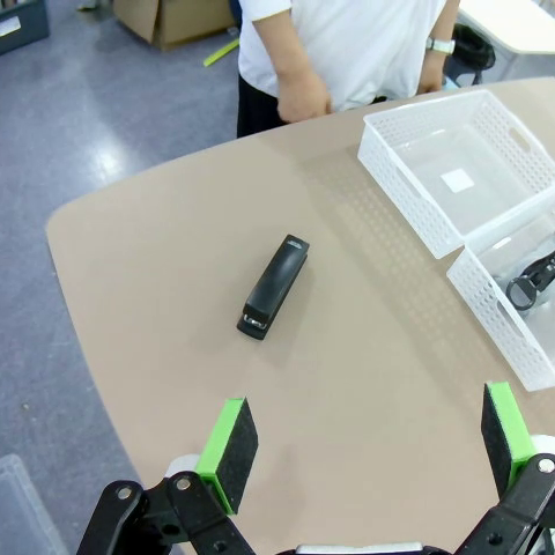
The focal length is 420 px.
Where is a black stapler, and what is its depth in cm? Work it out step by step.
Location: (274, 287)
Endpoints: (247, 335), (297, 238)
Size in pixels = sqrt((297 - 247)**2 + (335 - 238)**2) = 109 px
Real size ~ 11.9 cm
Depth = focal length * real size / size in pixels = 420 * 11.9 / 109 = 45.9 cm
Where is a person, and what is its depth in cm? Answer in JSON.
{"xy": [349, 47], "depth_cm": 64.0}
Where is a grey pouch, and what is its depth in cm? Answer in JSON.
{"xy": [550, 265], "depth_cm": 48.1}
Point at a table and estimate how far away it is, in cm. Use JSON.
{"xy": [338, 382], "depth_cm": 44.6}
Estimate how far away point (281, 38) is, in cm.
57.0
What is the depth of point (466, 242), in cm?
48.0
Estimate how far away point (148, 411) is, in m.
0.384
